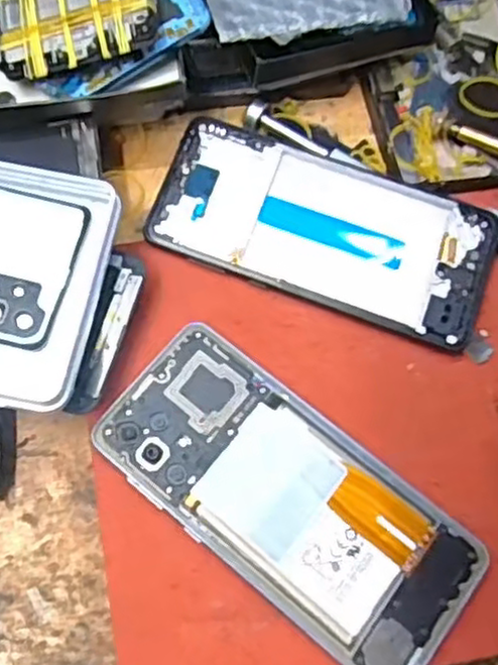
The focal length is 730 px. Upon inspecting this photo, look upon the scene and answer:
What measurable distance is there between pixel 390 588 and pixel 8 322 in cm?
18.6

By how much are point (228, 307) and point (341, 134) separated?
0.119 m

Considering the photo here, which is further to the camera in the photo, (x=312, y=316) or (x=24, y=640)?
(x=312, y=316)

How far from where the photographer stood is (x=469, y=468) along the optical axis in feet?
1.073

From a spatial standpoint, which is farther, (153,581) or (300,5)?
(300,5)

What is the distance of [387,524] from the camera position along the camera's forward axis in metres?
0.308

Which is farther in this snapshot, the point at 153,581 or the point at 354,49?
the point at 354,49

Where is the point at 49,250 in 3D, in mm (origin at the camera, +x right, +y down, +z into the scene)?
(-84, -35, 304)

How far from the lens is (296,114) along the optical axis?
38.5 centimetres

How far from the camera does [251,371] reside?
0.326 m

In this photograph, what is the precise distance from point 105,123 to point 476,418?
22.9cm

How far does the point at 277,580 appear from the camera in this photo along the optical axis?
0.963ft

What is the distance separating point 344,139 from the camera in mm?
385

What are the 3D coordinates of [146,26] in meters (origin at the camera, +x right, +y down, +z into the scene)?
(-0.044, -0.130, 0.303)

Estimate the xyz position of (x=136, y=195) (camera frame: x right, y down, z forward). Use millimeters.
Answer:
(-57, -69, 364)

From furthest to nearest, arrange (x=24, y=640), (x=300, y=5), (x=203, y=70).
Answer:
(x=203, y=70) → (x=300, y=5) → (x=24, y=640)

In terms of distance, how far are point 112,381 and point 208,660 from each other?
117 millimetres

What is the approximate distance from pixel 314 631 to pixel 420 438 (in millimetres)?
93

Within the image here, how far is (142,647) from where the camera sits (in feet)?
0.950

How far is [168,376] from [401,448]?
106 mm

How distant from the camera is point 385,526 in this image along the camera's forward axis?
12.12 inches

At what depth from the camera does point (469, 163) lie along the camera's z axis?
0.385m

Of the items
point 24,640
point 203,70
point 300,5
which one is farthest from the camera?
point 203,70
